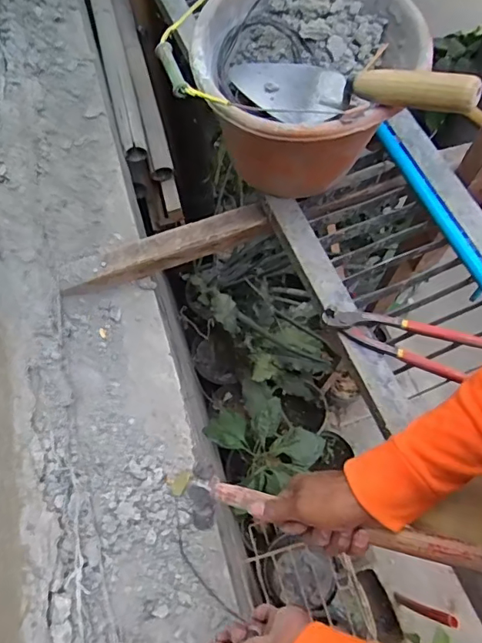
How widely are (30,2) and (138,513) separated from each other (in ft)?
3.231

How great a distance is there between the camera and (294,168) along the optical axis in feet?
2.035

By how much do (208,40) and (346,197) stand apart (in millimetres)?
307

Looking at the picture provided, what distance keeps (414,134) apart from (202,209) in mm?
1356

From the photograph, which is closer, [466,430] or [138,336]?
[466,430]

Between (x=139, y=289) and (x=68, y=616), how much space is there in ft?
1.413

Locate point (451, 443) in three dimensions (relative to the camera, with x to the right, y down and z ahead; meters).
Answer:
(0.187, 0.108, 0.461)

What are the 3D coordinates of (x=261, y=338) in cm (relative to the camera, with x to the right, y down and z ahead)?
(7.6, 6.2, 191.0)

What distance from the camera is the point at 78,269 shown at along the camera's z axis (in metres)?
0.733

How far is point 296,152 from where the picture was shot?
559 millimetres

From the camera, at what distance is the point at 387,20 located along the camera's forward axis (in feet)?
2.038

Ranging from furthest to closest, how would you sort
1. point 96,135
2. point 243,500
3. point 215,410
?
point 215,410, point 96,135, point 243,500

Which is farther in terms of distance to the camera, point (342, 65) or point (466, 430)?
point (342, 65)

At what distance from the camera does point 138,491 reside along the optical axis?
2.137ft

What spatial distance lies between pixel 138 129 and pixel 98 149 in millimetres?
228

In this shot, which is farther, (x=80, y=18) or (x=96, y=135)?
(x=80, y=18)

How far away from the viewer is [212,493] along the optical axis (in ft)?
1.858

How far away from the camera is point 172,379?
73.3 centimetres

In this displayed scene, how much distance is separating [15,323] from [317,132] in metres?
0.429

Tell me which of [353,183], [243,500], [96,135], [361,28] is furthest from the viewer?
[96,135]

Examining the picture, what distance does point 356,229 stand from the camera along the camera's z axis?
70.5 cm

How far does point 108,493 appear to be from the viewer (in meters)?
0.641

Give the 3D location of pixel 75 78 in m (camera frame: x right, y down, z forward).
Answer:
(-0.319, -0.469, 0.918)
